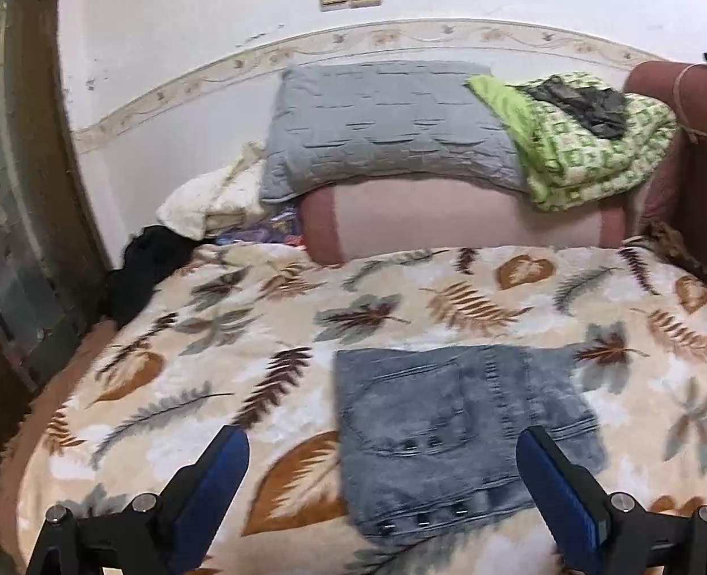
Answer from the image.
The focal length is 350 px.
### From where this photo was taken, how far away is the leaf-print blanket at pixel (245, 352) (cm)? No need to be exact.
52 cm

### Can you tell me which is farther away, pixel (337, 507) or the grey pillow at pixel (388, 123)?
the grey pillow at pixel (388, 123)

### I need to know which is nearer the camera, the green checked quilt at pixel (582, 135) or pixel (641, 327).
pixel (641, 327)

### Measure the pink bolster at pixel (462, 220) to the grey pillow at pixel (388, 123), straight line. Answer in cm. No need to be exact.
26 cm

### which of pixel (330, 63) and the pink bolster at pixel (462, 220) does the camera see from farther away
pixel (330, 63)

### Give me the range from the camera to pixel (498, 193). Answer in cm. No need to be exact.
70 cm

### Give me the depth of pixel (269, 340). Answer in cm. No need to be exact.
54 cm

